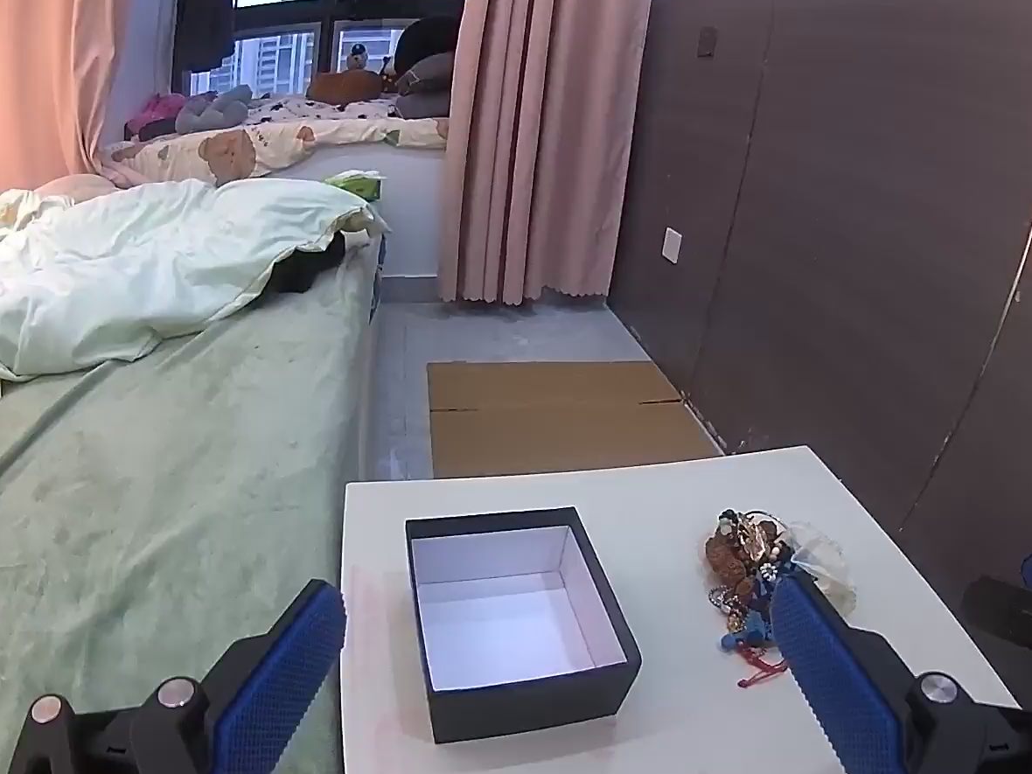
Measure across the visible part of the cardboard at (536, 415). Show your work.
Physical size ≈ 68.3 cm
Endpoints: (429, 420), (688, 410)
Apparent size = √((688 - 429)² + (420 - 410)²) = 259 px
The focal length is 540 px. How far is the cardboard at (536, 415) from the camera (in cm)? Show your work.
Depth = focal length · physical size / apparent size = 540 · 68.3 / 259 = 142.4 cm
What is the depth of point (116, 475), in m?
0.36
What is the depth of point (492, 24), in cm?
125.8
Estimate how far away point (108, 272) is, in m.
0.51
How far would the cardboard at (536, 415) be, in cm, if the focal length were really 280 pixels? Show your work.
Depth = focal length · physical size / apparent size = 280 · 68.3 / 259 = 73.8 cm
